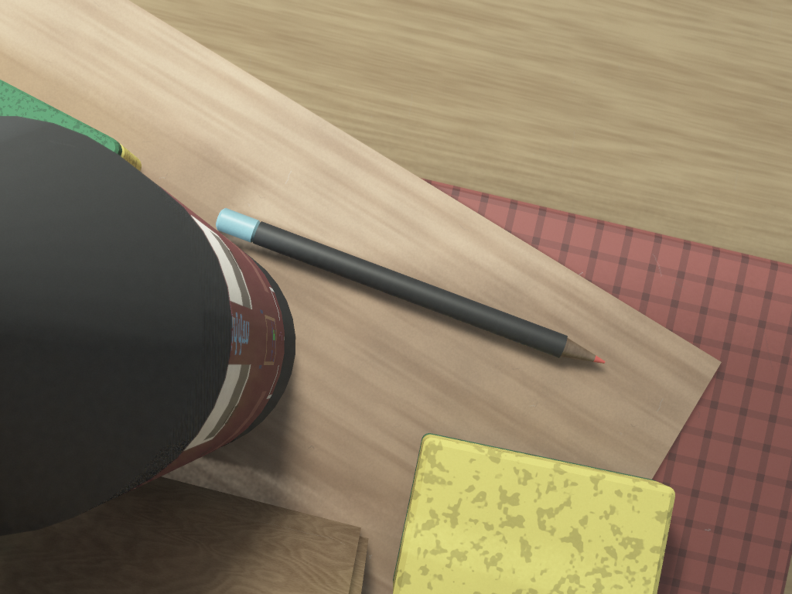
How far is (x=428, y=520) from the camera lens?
1.135 feet

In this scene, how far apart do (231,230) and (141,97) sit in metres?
0.060

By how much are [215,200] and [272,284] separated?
4.8 centimetres

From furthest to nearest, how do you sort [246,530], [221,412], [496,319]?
[496,319], [246,530], [221,412]

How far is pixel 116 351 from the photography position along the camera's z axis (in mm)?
168

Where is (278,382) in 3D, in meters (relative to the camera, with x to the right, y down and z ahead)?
(-0.038, 0.028, 0.342)

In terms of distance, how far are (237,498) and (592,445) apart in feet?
0.415

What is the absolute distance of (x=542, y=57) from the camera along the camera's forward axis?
3.986 ft

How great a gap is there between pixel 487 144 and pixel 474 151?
17 millimetres

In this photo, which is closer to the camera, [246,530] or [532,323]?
[246,530]

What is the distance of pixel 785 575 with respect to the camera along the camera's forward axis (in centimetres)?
37.3

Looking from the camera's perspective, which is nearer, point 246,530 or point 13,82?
point 246,530

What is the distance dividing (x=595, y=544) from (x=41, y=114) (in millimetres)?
230

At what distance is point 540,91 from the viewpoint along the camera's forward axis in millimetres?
1212

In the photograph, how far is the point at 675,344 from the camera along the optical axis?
1.234 feet

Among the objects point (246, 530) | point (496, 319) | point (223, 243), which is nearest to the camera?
point (223, 243)

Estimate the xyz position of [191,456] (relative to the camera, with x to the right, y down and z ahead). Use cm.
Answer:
(-5.0, 3.9, 25.5)

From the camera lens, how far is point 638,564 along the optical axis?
1.133ft

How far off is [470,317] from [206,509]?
0.111 metres

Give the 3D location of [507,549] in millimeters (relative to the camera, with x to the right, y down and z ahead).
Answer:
(37, 83, 345)

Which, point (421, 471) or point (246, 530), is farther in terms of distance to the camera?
point (421, 471)

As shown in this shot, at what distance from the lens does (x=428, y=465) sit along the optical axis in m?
0.347

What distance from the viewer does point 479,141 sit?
1208mm
